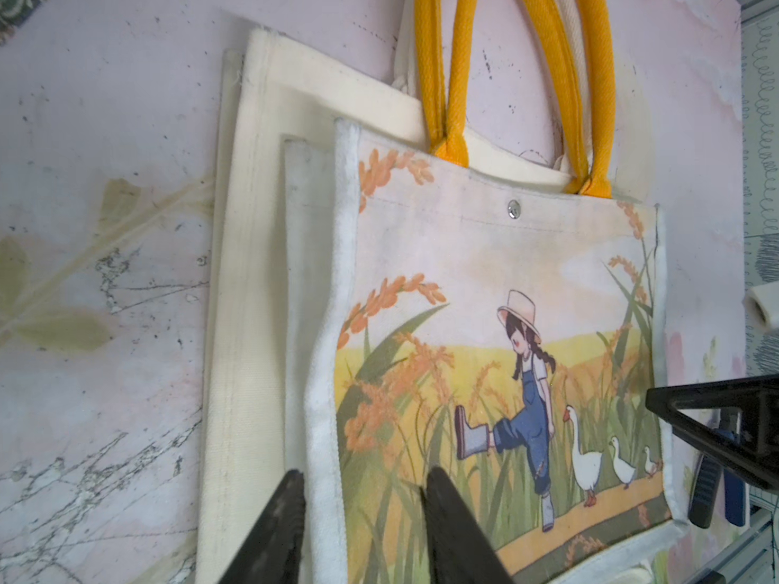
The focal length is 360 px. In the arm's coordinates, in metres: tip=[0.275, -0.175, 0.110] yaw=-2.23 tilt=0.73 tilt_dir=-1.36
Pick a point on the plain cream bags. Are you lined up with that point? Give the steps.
Plain cream bags: at (244, 255)
Spot straight below the gripper: (272, 411)
Error right in the image ≈ -0.015 m
Error up in the image ≈ 0.071 m
Image right, in the arm's axes = (cos(yaw), sin(yaw)) = (cos(-2.23), sin(-2.23)) = (-0.612, -0.790)
Image up, in the arm's axes = (-sin(yaw), cos(yaw)) = (0.790, -0.612)
Move = error right * image right + error up * image up = -0.015 * (-0.612, -0.790) + 0.071 * (0.790, -0.612) = (0.065, -0.032) m
Goal = tip + move = (0.275, -0.175) + (0.065, -0.032) = (0.340, -0.207) m
Length of the move = sqrt(0.065^2 + (-0.032)^2) = 0.072 m
Lined up (within 0.02 m)? 0.072 >= 0.02, so no
